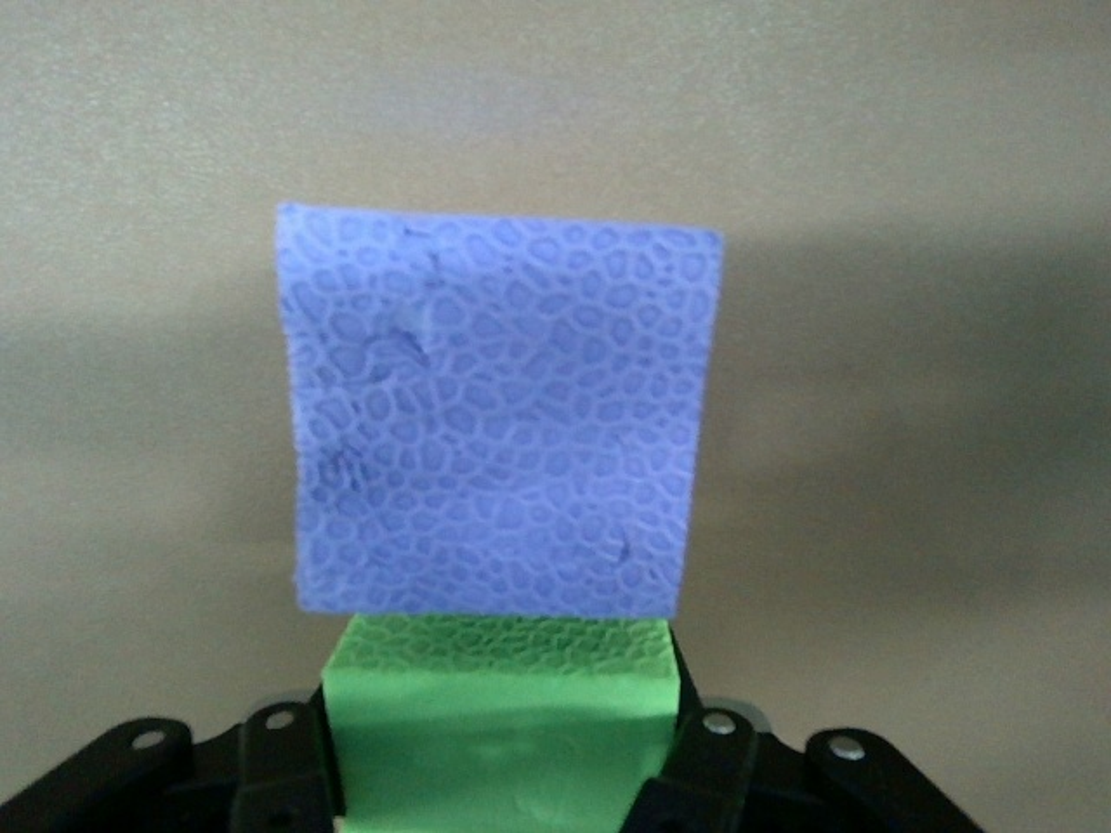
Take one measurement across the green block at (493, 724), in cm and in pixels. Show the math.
Actual size ≈ 5.7 cm
Endpoints: (330, 724), (674, 724)
Apparent size = 674 - 330 = 344 px
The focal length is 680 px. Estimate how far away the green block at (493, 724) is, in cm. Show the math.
Distance = focal length * actual size / apparent size = 680 * 5.7 / 344 = 11.3 cm
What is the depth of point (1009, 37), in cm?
13.7
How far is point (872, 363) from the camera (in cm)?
15.6
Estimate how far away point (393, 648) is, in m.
0.111
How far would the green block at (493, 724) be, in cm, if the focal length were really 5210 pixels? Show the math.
Distance = focal length * actual size / apparent size = 5210 * 5.7 / 344 = 86.3 cm
